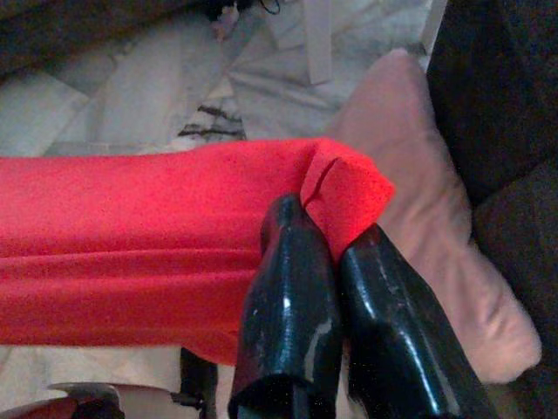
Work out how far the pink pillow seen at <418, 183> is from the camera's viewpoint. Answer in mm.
approx. 425 millimetres
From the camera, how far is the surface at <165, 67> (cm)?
approx. 91.1 centimetres
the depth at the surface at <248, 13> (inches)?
approx. 36.7 inches
